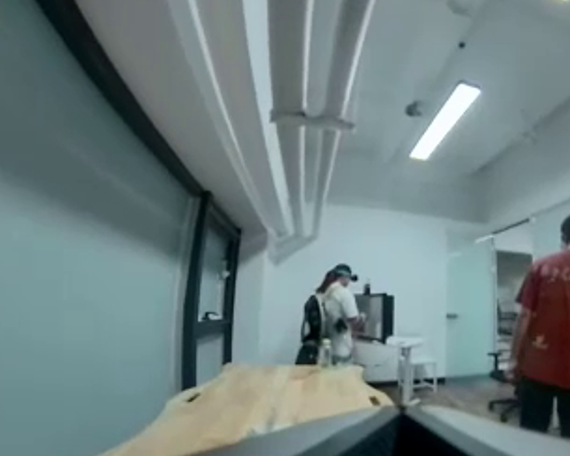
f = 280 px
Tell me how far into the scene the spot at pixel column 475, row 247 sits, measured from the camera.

3.62 m.

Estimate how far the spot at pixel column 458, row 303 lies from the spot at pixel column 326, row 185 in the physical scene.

2.82 m.

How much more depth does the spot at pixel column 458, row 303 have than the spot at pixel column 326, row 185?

1.18 m.

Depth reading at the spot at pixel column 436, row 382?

3.05 m.

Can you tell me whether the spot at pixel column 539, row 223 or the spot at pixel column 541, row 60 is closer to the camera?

The spot at pixel column 541, row 60.

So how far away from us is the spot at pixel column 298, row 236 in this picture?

3.83 m.

